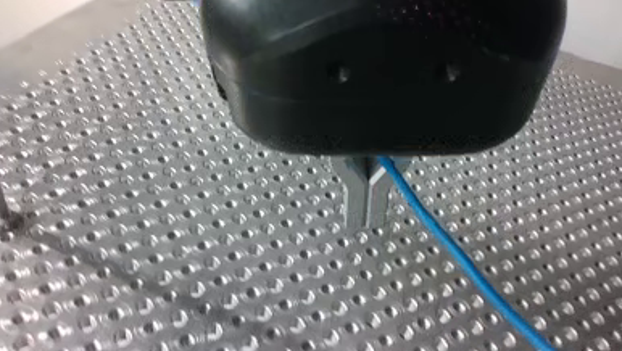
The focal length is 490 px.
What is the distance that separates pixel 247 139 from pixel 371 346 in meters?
0.19

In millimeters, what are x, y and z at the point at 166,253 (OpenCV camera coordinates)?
(-85, 46, 293)

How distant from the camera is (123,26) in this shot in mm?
487

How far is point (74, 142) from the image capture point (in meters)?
0.35

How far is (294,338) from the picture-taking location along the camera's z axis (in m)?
0.27

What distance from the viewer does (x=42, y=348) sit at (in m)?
0.24

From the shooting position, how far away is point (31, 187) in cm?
31.6

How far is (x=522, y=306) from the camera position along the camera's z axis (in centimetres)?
30.7

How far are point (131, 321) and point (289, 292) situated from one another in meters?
0.09

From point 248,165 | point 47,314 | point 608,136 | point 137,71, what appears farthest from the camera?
point 608,136

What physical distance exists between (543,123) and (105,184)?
40.1 centimetres

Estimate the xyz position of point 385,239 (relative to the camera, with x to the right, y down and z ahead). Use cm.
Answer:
(5.1, 4.3, 33.1)

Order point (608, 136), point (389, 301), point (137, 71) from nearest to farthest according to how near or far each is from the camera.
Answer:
point (389, 301) → point (137, 71) → point (608, 136)

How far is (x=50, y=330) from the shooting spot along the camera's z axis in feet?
0.81

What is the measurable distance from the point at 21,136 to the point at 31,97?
0.157 ft

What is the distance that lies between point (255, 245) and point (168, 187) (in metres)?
0.07

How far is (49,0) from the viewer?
556mm

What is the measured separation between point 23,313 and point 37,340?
1.9 cm

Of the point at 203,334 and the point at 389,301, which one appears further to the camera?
the point at 389,301

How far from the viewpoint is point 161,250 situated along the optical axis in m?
0.29

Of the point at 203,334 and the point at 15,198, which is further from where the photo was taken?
the point at 15,198

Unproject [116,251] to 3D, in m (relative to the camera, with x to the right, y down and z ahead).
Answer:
(-0.113, 0.045, 0.289)

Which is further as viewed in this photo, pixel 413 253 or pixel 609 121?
pixel 609 121
